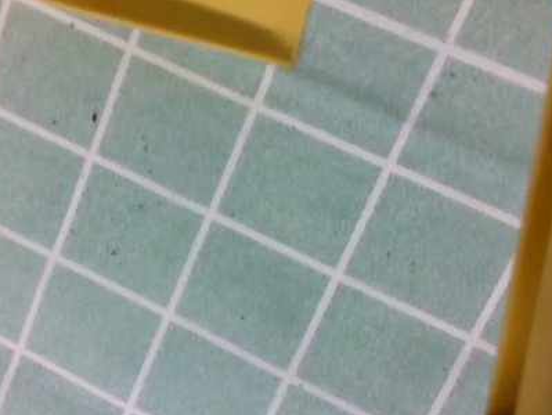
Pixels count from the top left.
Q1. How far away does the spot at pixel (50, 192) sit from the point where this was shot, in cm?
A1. 29.8

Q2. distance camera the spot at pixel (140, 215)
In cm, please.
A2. 29.2

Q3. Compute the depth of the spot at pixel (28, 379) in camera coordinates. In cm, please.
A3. 30.7

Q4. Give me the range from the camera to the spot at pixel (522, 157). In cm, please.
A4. 26.4

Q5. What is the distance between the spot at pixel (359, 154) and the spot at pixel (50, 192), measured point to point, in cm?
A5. 11.0

